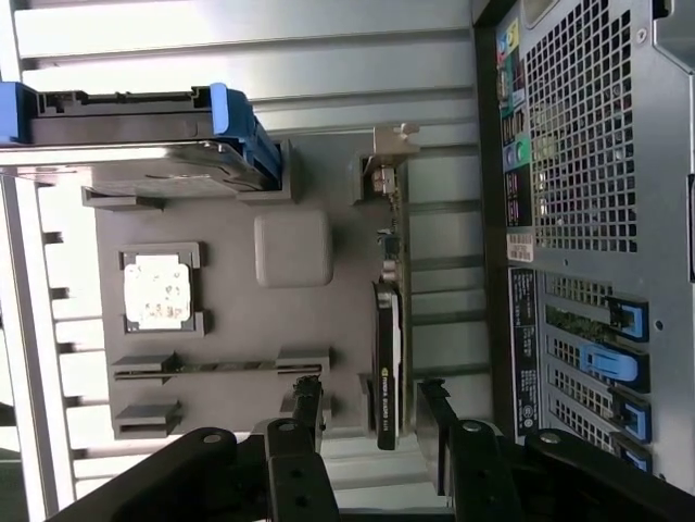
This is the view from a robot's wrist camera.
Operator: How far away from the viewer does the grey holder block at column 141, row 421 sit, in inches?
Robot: About 11.1 inches.
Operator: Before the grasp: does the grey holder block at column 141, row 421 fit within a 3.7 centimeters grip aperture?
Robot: Yes
